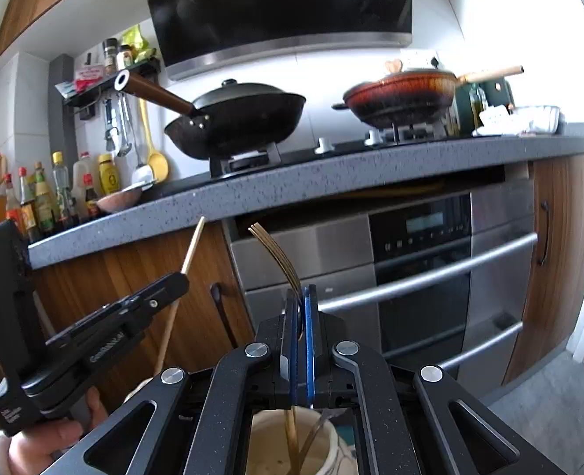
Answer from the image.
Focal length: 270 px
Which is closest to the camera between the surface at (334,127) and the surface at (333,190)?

surface at (333,190)

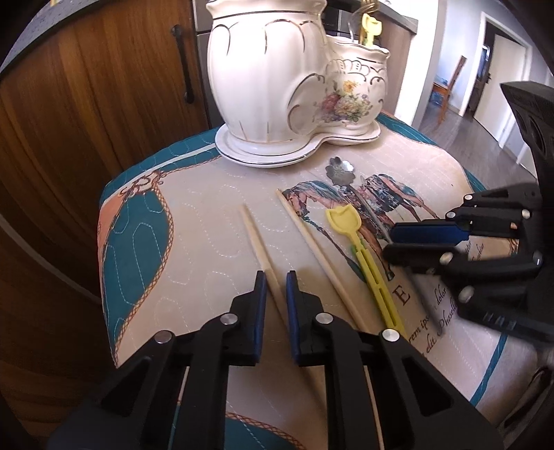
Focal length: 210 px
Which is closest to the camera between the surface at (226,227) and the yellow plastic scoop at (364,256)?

yellow plastic scoop at (364,256)

